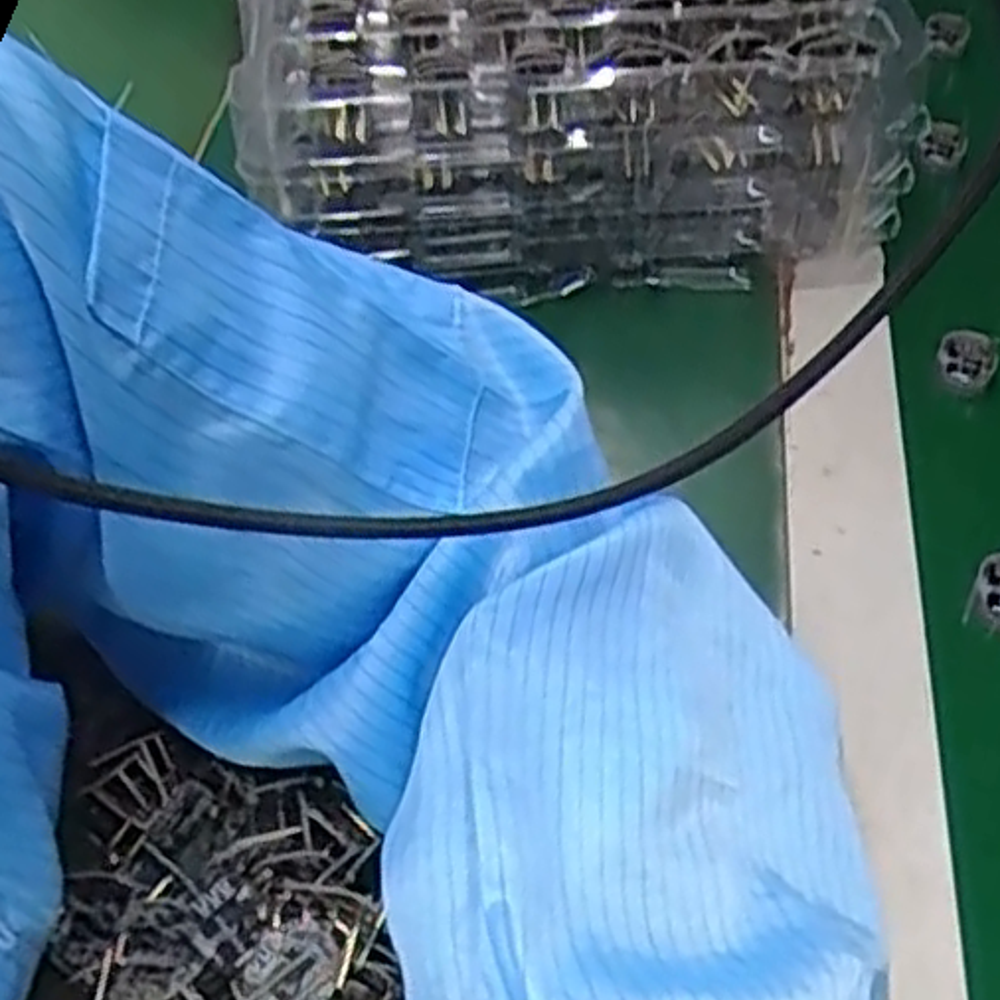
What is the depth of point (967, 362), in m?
0.534
